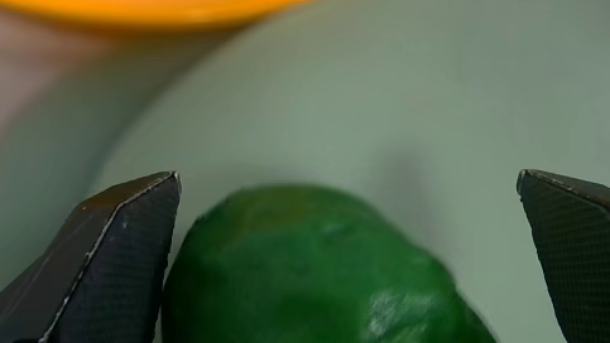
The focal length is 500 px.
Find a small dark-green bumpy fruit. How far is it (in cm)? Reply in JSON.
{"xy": [331, 333], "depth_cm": 7.1}
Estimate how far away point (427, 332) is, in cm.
7.8
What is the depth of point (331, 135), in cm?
14.8
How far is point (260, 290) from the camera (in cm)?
7.5
